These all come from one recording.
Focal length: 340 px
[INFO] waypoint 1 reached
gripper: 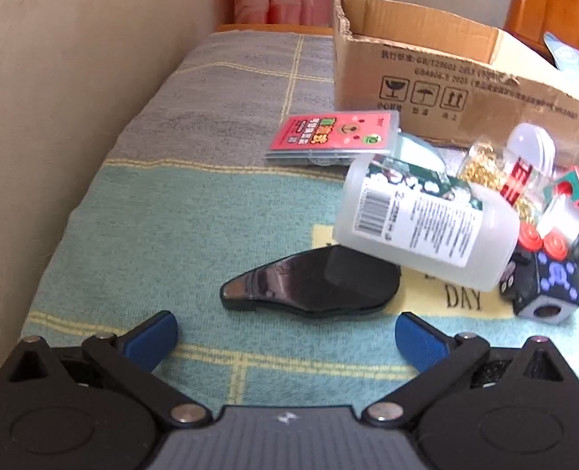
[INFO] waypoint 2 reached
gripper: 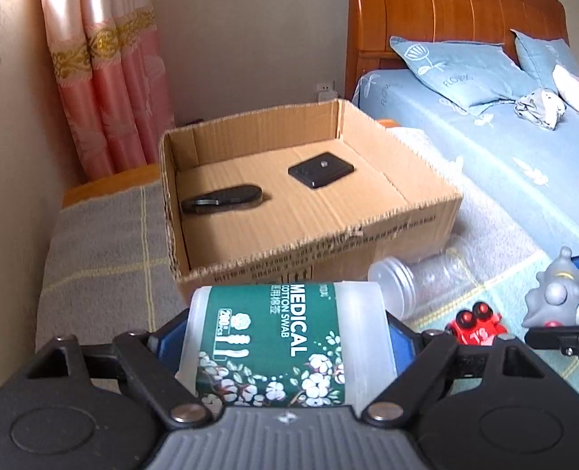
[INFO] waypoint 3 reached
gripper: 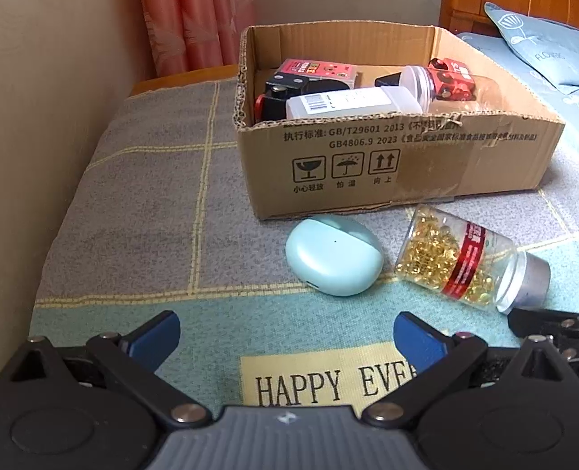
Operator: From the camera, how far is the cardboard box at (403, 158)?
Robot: 20.1 centimetres
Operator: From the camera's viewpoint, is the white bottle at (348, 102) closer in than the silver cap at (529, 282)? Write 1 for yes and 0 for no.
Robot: 0
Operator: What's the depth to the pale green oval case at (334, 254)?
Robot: 18.8 centimetres
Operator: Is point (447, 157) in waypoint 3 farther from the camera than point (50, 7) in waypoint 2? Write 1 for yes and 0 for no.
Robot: 0
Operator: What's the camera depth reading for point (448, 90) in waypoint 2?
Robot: 93.6 centimetres
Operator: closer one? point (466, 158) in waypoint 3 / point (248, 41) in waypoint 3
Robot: point (466, 158) in waypoint 3
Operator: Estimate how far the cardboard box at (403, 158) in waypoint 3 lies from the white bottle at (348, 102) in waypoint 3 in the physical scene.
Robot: 5.0 centimetres
